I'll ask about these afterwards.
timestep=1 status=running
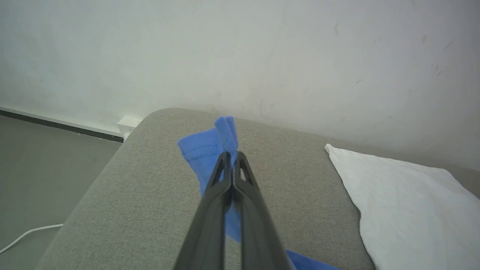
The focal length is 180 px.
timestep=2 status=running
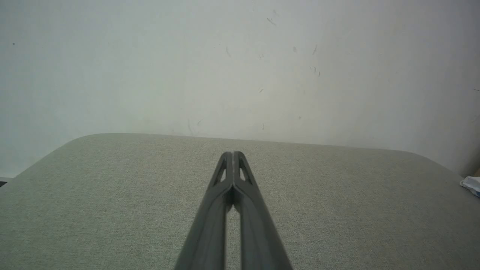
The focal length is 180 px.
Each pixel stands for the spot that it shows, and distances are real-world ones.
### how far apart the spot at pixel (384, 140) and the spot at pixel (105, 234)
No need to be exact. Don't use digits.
thirty-six inches

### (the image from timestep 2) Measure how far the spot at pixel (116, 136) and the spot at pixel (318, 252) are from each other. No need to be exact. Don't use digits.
twenty-one inches

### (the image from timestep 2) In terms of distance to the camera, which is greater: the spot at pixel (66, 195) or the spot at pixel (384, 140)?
the spot at pixel (384, 140)

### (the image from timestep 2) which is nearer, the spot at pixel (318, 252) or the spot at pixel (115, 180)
the spot at pixel (318, 252)

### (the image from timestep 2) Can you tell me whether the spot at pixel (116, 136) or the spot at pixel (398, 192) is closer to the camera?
the spot at pixel (398, 192)

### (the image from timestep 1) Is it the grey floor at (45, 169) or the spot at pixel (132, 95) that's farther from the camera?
the grey floor at (45, 169)

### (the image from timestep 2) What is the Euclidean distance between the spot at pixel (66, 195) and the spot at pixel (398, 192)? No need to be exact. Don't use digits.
twenty-four inches

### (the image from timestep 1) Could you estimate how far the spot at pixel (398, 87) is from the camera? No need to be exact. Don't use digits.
twenty inches

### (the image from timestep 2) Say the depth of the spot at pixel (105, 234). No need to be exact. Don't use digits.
nine inches

